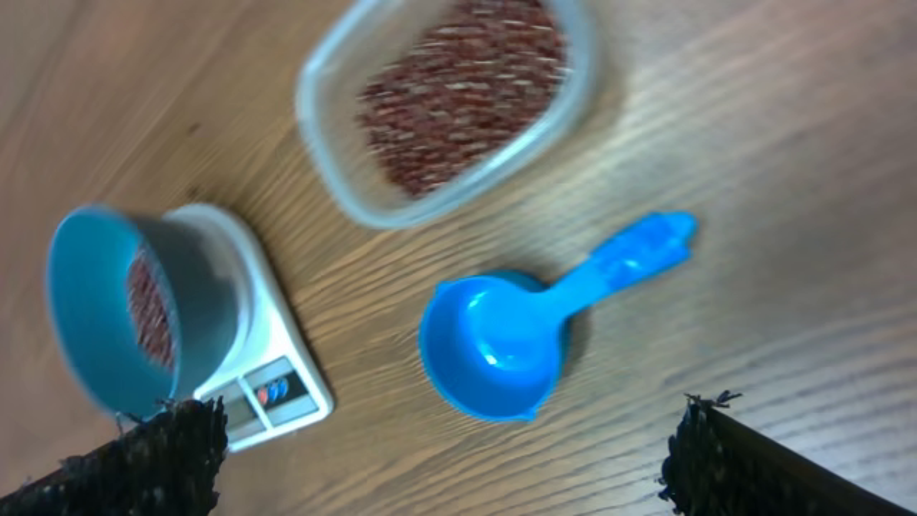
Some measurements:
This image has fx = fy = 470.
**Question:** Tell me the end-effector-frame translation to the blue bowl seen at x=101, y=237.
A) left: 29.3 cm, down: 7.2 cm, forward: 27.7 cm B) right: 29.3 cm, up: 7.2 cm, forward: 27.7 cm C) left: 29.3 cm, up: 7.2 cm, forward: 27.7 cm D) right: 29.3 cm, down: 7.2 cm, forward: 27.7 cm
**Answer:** A

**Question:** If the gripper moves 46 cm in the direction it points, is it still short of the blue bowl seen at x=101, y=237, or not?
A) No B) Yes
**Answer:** A

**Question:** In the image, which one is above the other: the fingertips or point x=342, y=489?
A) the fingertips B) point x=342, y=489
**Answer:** A

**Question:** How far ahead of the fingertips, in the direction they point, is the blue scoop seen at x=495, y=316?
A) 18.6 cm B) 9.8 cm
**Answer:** A

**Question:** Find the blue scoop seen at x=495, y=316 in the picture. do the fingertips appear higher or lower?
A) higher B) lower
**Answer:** B

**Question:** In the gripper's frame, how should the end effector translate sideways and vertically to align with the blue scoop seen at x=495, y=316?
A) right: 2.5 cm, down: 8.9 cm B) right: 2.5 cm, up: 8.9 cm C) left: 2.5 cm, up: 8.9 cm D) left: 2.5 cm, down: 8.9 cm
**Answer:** A

